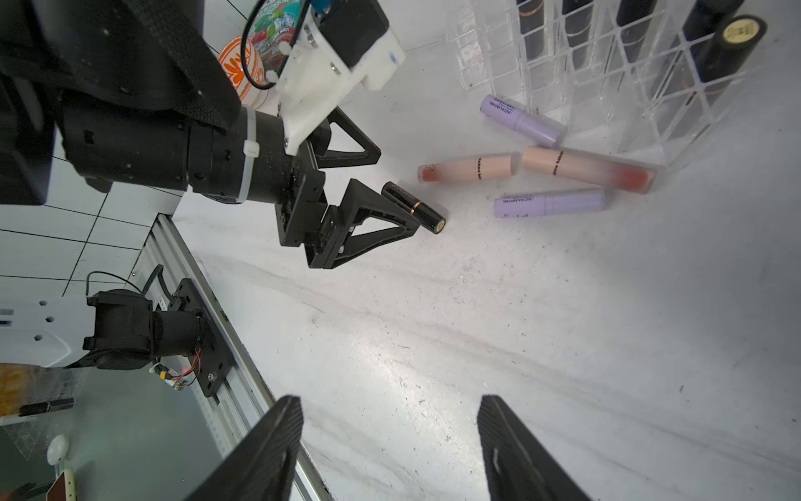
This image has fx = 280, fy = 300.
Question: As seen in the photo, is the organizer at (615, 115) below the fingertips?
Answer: no

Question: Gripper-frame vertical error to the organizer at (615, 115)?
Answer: up: 77 millimetres

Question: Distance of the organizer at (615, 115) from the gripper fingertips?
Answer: 282 millimetres

